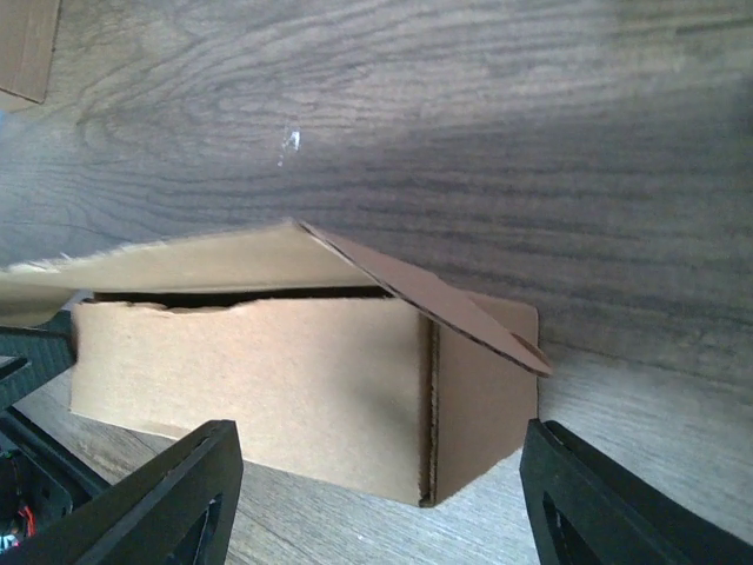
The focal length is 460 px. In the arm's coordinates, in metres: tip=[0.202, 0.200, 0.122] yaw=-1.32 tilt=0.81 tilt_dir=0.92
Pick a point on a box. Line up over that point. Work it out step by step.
Box: pixel (365, 376)
Going straight down, the gripper lands at: (416, 438)
Gap right in the image ≈ -0.013 m
Gap up in the image ≈ 0.015 m
Image right, in the arm's axes = (cos(yaw), sin(yaw)) = (cos(-1.32), sin(-1.32)) = (0.248, -0.969)
Image up, in the arm's axes = (-sin(yaw), cos(yaw)) = (0.969, 0.248)
Move = gap right × image right + gap up × image up = -0.013 × (0.248, -0.969) + 0.015 × (0.969, 0.248) = (0.011, 0.016) m
Goal = tip + move = (0.202, 0.200) + (0.011, 0.016) = (0.213, 0.216) m
Distance to move = √(0.011² + 0.016²) = 0.019 m
Lined up before moving (within 0.02 m)? 0.019 < 0.02, so yes
